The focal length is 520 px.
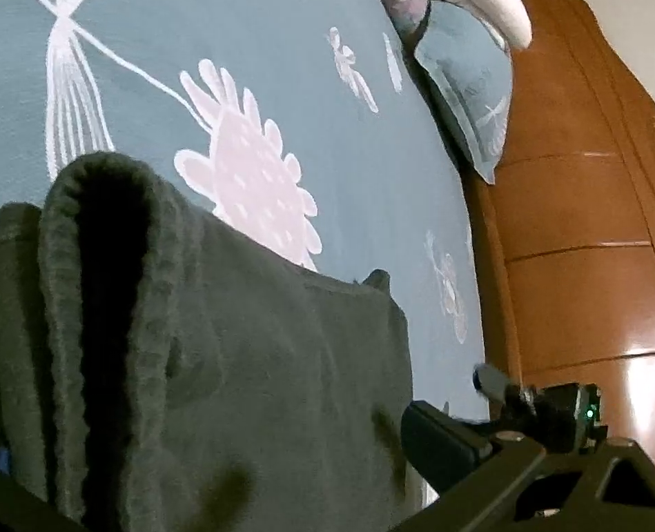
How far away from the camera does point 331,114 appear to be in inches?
16.65

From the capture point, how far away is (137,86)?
18.9 centimetres

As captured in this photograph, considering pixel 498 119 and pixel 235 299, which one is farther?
pixel 498 119

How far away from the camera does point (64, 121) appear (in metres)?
0.150

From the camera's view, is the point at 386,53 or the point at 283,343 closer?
the point at 283,343

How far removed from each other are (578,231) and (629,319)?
237 mm

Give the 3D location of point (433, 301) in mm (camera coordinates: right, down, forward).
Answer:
(134, 44, 642)

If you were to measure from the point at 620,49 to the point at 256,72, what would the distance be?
160.0cm

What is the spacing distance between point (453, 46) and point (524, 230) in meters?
0.445

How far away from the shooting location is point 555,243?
3.618 feet

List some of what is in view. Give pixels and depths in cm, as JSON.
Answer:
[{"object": "pillow", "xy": [461, 95], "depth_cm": 100.4}, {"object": "dark green garment", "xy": [247, 357], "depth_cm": 18.4}, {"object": "wooden headboard", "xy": [592, 247], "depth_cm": 107.9}]

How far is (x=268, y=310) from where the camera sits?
202 millimetres

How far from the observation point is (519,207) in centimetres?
116.4

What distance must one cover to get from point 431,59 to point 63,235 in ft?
3.117

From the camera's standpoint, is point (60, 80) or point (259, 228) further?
point (259, 228)

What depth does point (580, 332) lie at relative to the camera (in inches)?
39.58

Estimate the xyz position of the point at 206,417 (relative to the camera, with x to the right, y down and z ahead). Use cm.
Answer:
(-3.9, 5.0, 16.0)

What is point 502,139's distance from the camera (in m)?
1.190
